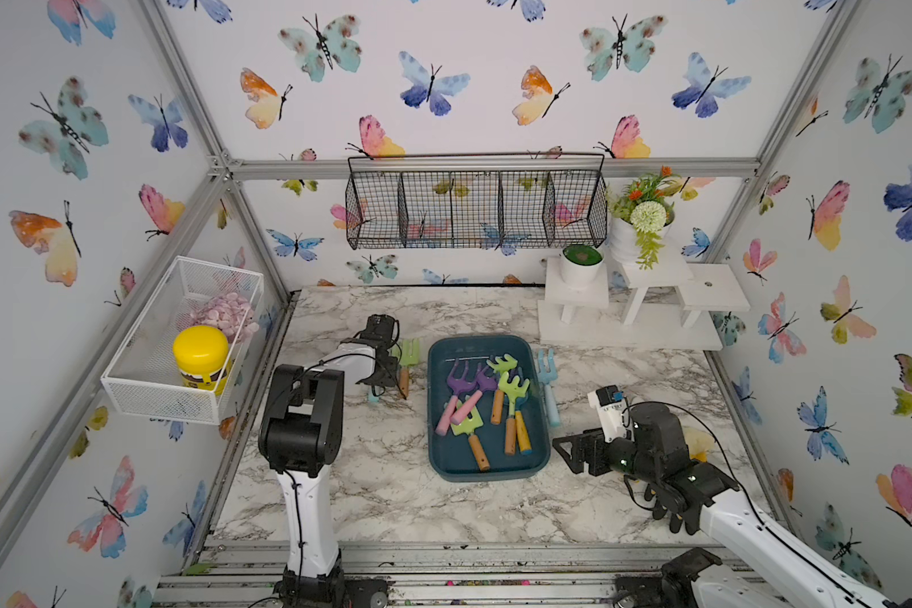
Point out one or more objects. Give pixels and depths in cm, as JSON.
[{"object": "purple fork pink handle", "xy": [457, 386], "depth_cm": 103.4}, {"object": "teal plastic storage box", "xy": [453, 457], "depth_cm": 91.6}, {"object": "small white pot", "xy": [581, 263], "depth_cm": 97.4}, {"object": "purple rake pink handle", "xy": [485, 381], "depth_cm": 103.9}, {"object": "white tiered plant stand", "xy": [634, 307], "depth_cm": 109.3}, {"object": "teal rake yellow handle", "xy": [524, 443], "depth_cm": 92.8}]
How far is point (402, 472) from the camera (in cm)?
90.8
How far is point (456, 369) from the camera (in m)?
1.066
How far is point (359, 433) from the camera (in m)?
0.962
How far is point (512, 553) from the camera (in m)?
0.828
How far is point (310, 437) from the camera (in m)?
0.555
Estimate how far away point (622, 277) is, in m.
0.968
